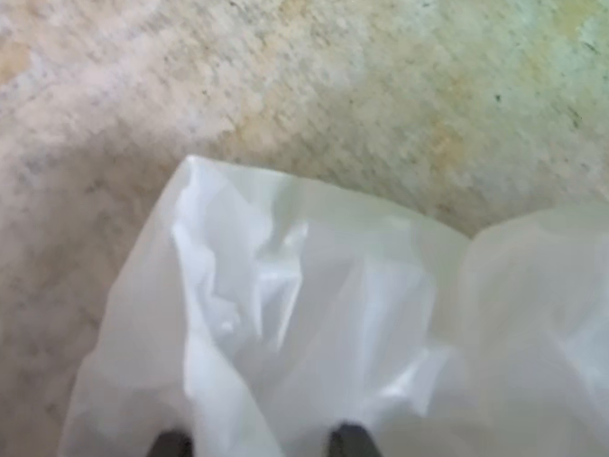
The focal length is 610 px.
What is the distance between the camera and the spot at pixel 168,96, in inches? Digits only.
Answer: 4.9
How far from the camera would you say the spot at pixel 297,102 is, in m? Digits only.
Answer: 0.140
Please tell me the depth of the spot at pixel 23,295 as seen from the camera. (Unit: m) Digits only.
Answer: 0.101
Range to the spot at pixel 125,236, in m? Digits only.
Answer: 0.112
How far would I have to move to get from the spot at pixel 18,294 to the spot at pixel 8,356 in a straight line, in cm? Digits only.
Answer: 0.9
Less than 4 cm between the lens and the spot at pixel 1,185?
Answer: nope
